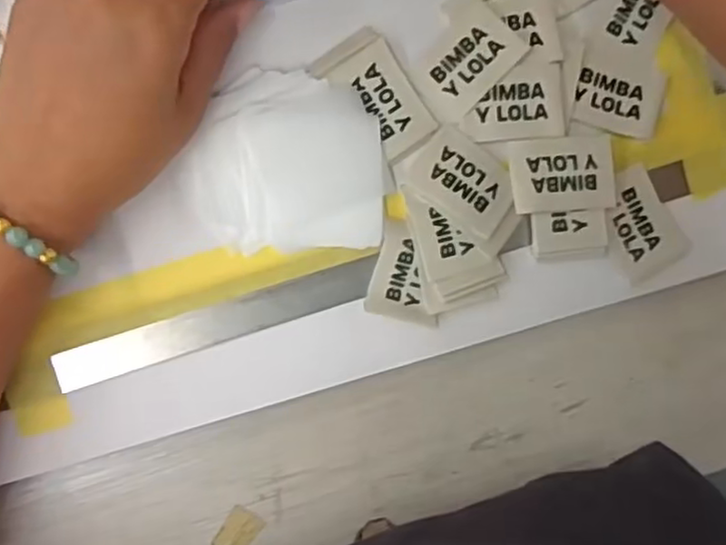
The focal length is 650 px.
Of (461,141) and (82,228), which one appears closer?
(82,228)

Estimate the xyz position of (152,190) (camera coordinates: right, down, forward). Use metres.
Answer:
(-0.095, -0.037, 0.288)

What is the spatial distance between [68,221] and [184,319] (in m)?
0.070

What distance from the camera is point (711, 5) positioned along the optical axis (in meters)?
0.256

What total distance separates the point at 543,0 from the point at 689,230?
0.131 meters

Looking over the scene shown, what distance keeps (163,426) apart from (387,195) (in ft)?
0.489

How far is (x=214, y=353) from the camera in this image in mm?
300

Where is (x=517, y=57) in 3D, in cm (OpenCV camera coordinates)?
(7.1, -9.9, 30.3)

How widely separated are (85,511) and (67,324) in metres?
0.096

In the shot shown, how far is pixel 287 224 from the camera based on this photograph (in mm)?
298

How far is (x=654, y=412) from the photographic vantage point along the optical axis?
0.342 m

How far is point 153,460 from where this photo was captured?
314 mm

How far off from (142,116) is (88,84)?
22mm

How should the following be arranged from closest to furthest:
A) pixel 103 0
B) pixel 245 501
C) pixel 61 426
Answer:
pixel 103 0 → pixel 61 426 → pixel 245 501

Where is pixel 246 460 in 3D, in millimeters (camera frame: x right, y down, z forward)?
(-58, 92, 318)

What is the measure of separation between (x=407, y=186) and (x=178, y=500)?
18.9 centimetres

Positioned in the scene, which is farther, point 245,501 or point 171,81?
point 245,501

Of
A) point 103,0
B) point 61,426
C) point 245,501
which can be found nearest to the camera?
point 103,0

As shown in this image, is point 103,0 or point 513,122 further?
point 513,122

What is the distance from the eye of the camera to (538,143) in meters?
0.306

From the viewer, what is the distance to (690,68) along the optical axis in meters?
0.320

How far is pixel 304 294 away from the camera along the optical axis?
0.304m

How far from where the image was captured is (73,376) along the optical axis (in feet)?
0.943
